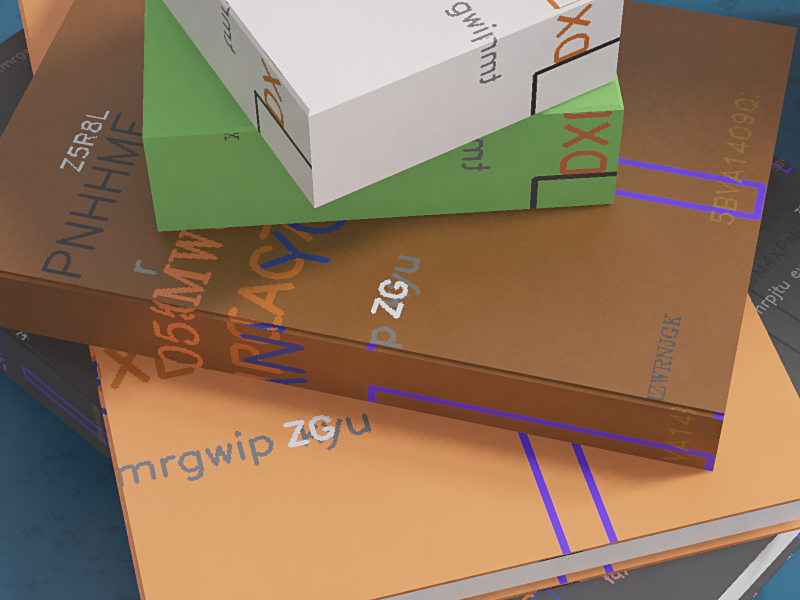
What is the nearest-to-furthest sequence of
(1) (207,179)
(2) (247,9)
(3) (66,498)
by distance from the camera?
1. (2) (247,9)
2. (1) (207,179)
3. (3) (66,498)

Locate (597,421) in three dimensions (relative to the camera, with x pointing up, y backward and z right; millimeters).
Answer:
(-26, -412, 42)

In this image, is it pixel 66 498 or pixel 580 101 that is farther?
pixel 66 498

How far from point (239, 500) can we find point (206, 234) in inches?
2.44

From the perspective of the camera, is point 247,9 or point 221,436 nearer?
point 247,9

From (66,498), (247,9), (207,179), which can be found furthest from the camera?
(66,498)

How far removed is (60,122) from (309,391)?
90 mm

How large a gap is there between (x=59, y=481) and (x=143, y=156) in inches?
3.15

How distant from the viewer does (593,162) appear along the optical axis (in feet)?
1.40

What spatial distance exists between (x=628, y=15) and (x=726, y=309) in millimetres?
94

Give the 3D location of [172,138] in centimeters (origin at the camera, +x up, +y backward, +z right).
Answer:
(3.4, -41.0, -4.8)

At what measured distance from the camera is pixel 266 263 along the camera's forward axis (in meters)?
0.43

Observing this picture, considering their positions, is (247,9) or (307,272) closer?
(247,9)

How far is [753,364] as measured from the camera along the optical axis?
1.423 feet

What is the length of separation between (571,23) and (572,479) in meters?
0.10

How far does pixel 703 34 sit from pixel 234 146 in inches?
5.06

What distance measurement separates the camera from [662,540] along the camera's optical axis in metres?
0.41

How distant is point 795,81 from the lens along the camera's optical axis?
0.54 meters

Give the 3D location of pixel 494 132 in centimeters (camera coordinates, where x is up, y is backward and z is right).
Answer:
(3.6, -41.6, 2.0)

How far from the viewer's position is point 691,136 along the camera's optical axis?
45.1 cm

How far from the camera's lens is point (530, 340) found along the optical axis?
1.356ft

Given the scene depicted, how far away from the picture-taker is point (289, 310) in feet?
1.38

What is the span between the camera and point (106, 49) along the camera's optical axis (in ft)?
1.55
